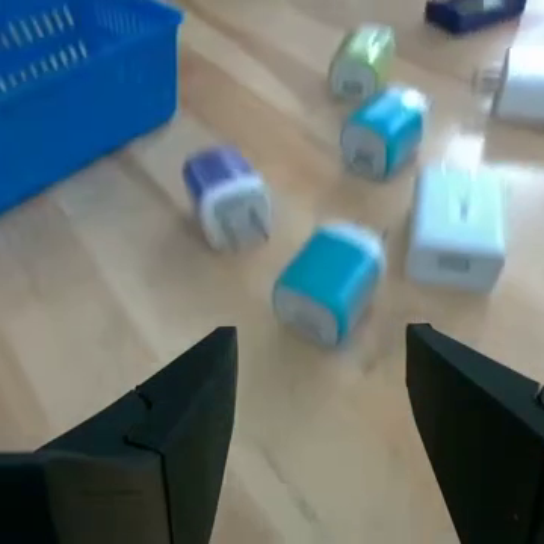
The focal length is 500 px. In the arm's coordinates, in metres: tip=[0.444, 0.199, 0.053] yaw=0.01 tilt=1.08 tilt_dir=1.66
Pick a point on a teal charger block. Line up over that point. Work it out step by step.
Teal charger block: pixel (325, 286)
Spot straight below the gripper: (344, 461)
Offset right in the picture ≈ -0.002 m
Offset up in the picture ≈ 0.048 m
Picture right, in the arm's axes = (cos(yaw), sin(yaw)) = (cos(0.01), sin(0.01)) = (1.000, 0.010)
Picture up, in the arm's axes = (-sin(yaw), cos(yaw)) = (-0.010, 1.000)
Move = offset right · picture right + offset up · picture up = -0.002 · (1.000, 0.010) + 0.048 · (-0.010, 1.000) = (-0.002, 0.048) m
Target = tip + move = (0.444, 0.199) + (-0.002, 0.048) = (0.442, 0.247) m
Distance to move = √((-0.002)² + 0.048²) = 0.048 m
Lined up before the move (within 0.02 m)? 0.048 ≥ 0.02, so no
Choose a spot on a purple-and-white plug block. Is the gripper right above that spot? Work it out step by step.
Purple-and-white plug block: pixel (224, 182)
Spot straight below the gripper: (344, 461)
Offset right in the picture ≈ -0.040 m
Offset up in the picture ≈ 0.102 m
Picture right, in the arm's axes = (cos(yaw), sin(yaw)) = (cos(0.01), sin(0.01)) = (1.000, 0.010)
Picture up, in the arm's axes = (-sin(yaw), cos(yaw)) = (-0.010, 1.000)
Move = offset right · picture right + offset up · picture up = -0.040 · (1.000, 0.010) + 0.102 · (-0.010, 1.000) = (-0.041, 0.102) m
Target = tip + move = (0.444, 0.199) + (-0.041, 0.102) = (0.403, 0.301) m
Distance to move = √((-0.041)² + 0.102²) = 0.110 m
Lined up (within 0.02 m)? 0.110 ≥ 0.02, so no
